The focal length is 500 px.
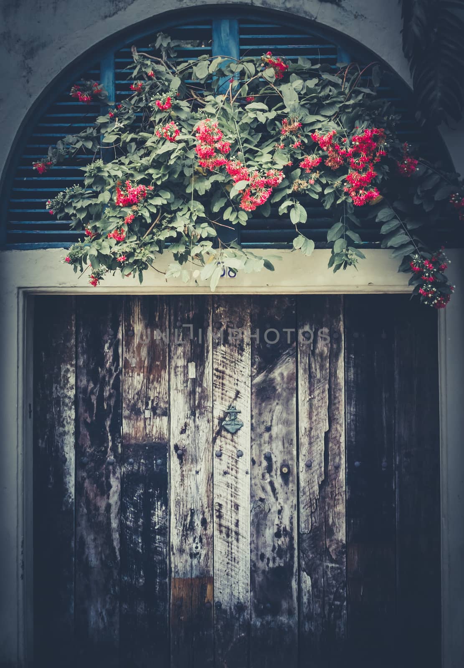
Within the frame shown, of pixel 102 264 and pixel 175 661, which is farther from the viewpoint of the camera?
pixel 175 661

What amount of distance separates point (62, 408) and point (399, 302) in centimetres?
157

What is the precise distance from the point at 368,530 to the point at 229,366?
0.95m

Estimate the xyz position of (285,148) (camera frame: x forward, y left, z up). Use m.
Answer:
(1.88, -0.20, 0.69)

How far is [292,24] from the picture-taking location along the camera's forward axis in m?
2.07

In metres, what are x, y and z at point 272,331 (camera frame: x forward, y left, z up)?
(2.27, -0.18, 0.01)

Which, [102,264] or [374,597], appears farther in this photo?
[374,597]

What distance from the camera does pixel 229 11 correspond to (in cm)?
206

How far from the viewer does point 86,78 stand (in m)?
2.10

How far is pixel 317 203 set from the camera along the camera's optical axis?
81.8 inches

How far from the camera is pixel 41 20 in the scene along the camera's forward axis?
2033mm

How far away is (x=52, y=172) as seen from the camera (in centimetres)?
211

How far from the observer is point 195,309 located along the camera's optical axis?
2270 millimetres

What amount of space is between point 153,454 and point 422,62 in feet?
6.41

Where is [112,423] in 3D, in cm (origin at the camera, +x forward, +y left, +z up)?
(226, 54, -40)

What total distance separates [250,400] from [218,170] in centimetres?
99

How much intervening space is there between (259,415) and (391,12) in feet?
5.74

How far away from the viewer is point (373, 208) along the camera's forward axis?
2.00 metres

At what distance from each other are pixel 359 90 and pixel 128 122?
898 millimetres

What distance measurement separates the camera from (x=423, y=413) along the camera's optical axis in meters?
2.23
